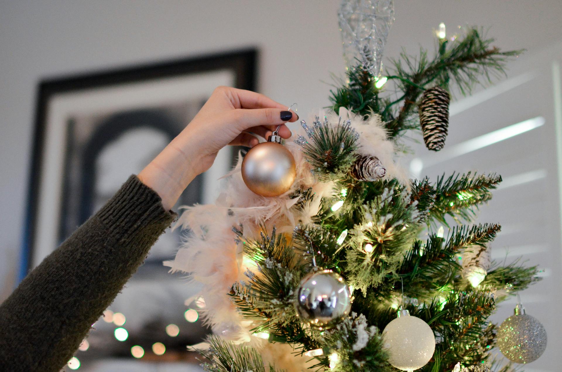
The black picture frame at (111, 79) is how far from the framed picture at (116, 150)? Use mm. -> 219mm
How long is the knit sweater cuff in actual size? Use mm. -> 94mm
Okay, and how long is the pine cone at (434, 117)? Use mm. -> 85mm
